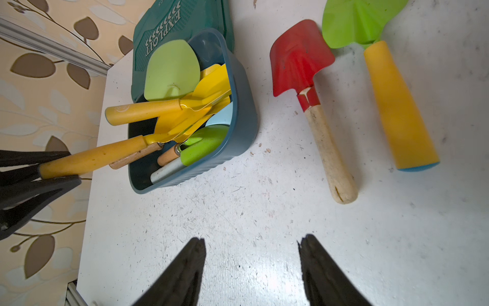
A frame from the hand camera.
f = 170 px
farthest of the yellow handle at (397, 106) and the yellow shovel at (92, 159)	the yellow shovel
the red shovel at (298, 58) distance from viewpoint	7.3 inches
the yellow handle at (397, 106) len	3.9 inches
